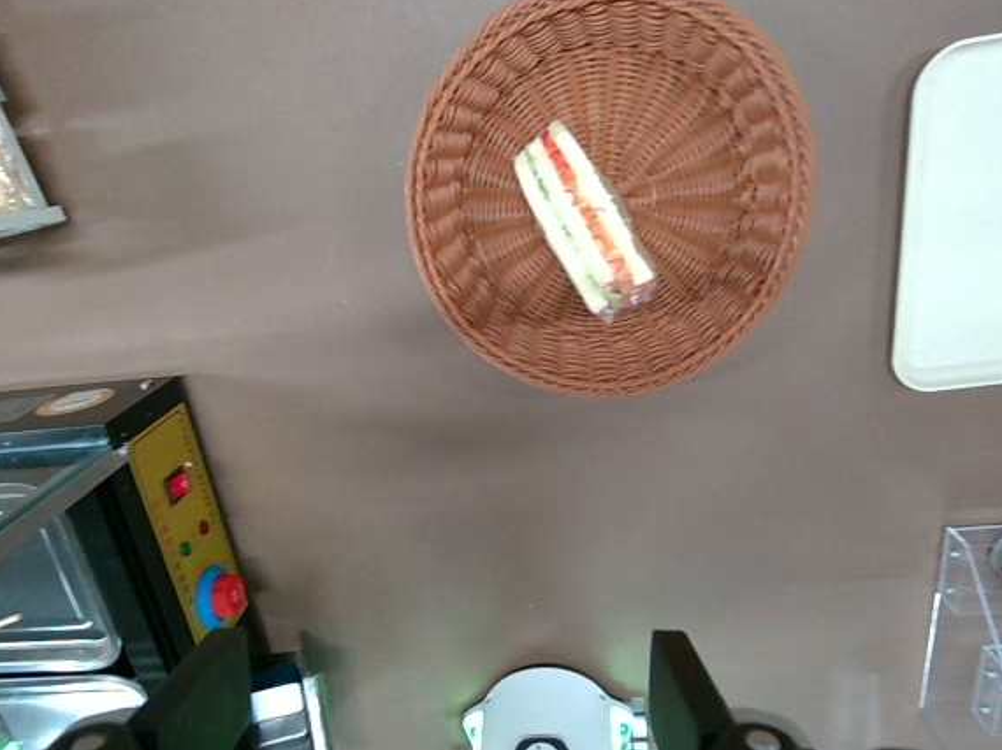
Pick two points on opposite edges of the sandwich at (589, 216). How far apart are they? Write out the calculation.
True size ≈ 5.3 cm
Edges: (548, 241), (616, 201)
Apparent size = sqrt((616 - 548)^2 + (241 - 201)^2) = 79 px
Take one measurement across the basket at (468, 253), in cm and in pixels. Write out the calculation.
True size ≈ 29.1 cm
Edges: (406, 193), (813, 193)
Apparent size = 813 - 406 = 407 px
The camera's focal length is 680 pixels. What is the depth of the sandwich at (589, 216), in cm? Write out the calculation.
Depth = focal length * true size / apparent size = 680 * 5.3 / 79 = 45.6 cm
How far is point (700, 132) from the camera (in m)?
0.51
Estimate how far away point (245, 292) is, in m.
0.60
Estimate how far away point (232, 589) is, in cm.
67.8
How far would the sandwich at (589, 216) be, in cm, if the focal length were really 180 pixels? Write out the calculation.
Depth = focal length * true size / apparent size = 180 * 5.3 / 79 = 12.1 cm
